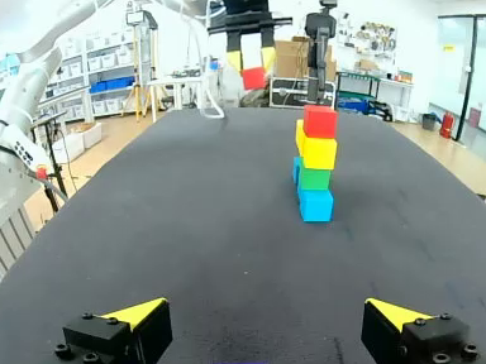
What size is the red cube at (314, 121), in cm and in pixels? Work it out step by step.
Physical span ≈ 3.3 cm
Edges: (303, 120), (335, 123)
Span in pixels = √((335 − 303)² + (123 − 120)²) = 32 px
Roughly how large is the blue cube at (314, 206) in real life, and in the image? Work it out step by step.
Physical span ≈ 3.5 cm
Edges: (300, 206), (332, 206)
Span in pixels = 332 − 300 = 32 px
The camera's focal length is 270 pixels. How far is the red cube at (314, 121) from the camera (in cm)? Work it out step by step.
Depth = focal length × physical span ÷ span in pixels = 270 × 3.3 ÷ 32 = 27.8 cm
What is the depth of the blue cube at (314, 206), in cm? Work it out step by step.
Depth = focal length × physical span ÷ span in pixels = 270 × 3.5 ÷ 32 = 29.5 cm
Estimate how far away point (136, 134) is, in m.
3.001
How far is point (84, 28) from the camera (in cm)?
297.1
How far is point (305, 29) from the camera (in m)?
2.191
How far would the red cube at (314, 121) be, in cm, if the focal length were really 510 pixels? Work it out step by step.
Depth = focal length × physical span ÷ span in pixels = 510 × 3.3 ÷ 32 = 52.6 cm
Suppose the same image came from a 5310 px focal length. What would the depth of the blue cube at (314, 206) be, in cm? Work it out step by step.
Depth = focal length × physical span ÷ span in pixels = 5310 × 3.5 ÷ 32 = 580.8 cm
